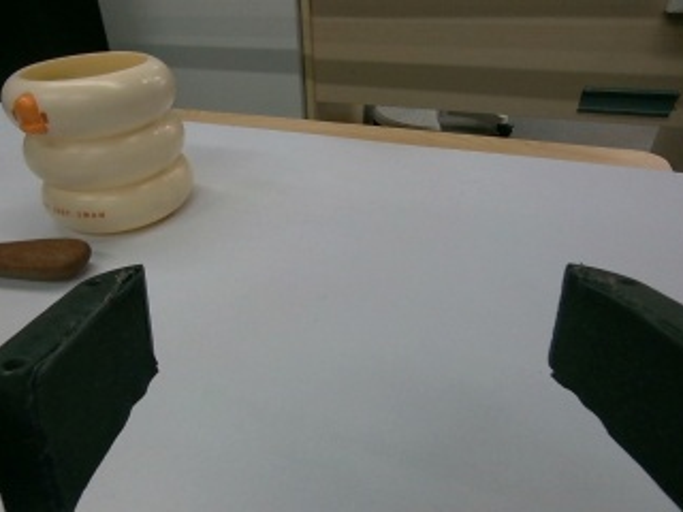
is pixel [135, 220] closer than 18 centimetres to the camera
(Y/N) N.
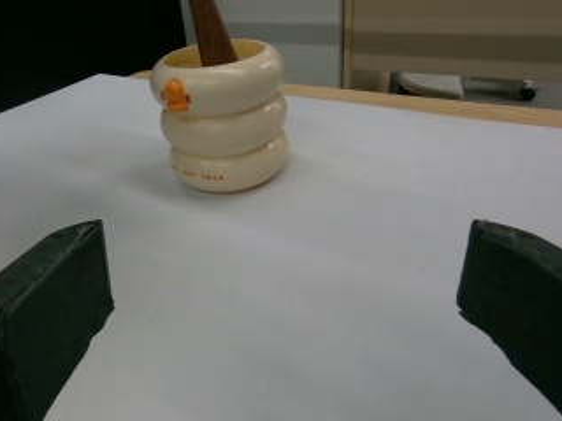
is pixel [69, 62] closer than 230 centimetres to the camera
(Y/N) Y.
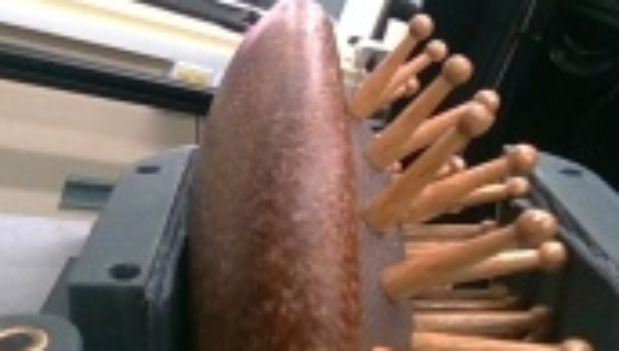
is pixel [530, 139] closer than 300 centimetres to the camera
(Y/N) Y.
